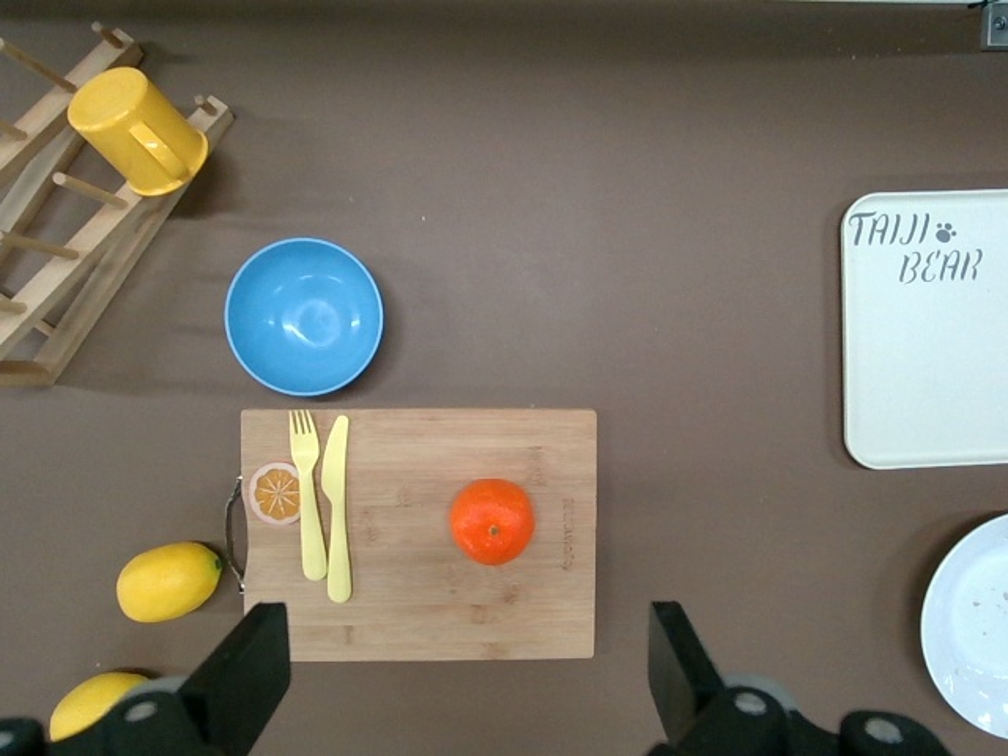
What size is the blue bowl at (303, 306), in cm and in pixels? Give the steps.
Actual size ≈ 13.8 cm
Opposite edges: (303, 238), (303, 396)
Size in pixels = 396 - 238 = 158 px
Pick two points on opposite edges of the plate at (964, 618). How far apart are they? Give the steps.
Actual size ≈ 17.2 cm
Opposite edges: (964, 539), (964, 717)
Size in pixels = 717 - 539 = 178 px
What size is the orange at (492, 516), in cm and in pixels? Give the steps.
Actual size ≈ 7.2 cm
Opposite edges: (492, 479), (492, 564)
Size in pixels = 564 - 479 = 85 px
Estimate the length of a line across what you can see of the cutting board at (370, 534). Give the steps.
Actual size ≈ 32.5 cm
Opposite edges: (248, 534), (594, 534)
Size in pixels = 594 - 248 = 346 px
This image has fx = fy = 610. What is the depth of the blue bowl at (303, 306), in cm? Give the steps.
Distance from the camera = focal length · actual size / size in pixels = 610 · 13.8 / 158 = 53.3 cm
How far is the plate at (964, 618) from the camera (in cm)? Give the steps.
Distance from the camera = focal length · actual size / size in pixels = 610 · 17.2 / 178 = 58.9 cm
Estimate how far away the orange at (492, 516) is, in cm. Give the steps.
Distance from the camera = focal length · actual size / size in pixels = 610 · 7.2 / 85 = 51.7 cm
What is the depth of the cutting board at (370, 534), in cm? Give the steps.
Distance from the camera = focal length · actual size / size in pixels = 610 · 32.5 / 346 = 57.3 cm
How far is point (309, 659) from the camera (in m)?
0.57
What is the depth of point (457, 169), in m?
0.58
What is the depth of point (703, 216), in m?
0.59
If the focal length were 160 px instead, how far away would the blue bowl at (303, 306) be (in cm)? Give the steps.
Distance from the camera = focal length · actual size / size in pixels = 160 · 13.8 / 158 = 14.0 cm
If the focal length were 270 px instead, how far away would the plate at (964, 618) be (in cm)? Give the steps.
Distance from the camera = focal length · actual size / size in pixels = 270 · 17.2 / 178 = 26.1 cm
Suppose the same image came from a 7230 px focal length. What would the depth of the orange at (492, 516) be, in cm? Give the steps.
Distance from the camera = focal length · actual size / size in pixels = 7230 · 7.2 / 85 = 612.4 cm
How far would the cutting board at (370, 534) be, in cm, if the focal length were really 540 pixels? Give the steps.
Distance from the camera = focal length · actual size / size in pixels = 540 · 32.5 / 346 = 50.7 cm
